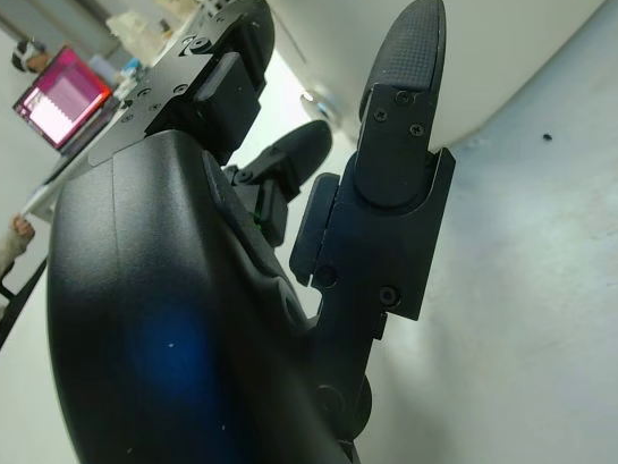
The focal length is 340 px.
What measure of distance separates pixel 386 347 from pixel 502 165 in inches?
3.53

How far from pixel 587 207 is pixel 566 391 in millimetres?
61

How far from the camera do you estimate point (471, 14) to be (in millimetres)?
127

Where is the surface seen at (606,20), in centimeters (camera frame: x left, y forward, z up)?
(-13.3, 14.5, 9.5)

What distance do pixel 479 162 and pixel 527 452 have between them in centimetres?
10.8

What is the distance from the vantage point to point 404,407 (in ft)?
0.384

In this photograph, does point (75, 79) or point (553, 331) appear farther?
point (75, 79)

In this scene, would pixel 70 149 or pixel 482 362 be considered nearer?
pixel 482 362

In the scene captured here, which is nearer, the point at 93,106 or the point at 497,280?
the point at 497,280

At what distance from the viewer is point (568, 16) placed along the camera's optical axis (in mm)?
138

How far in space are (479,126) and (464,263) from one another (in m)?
0.067

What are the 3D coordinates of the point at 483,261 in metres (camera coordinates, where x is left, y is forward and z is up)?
(-0.065, 0.125, -0.011)

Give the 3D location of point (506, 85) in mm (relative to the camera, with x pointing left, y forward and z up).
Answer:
(-86, 144, 64)

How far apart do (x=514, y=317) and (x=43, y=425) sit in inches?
13.81

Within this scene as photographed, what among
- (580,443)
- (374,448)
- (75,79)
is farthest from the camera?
(75,79)

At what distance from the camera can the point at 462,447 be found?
0.102 metres

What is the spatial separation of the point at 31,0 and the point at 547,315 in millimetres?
3409

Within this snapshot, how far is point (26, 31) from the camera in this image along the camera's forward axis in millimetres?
2136

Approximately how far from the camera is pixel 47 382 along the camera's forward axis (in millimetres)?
315

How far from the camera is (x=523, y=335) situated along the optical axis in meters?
0.106

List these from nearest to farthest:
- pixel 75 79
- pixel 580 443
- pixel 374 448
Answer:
pixel 580 443, pixel 374 448, pixel 75 79

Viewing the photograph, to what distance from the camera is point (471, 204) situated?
0.141m

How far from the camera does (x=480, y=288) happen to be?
0.121 metres
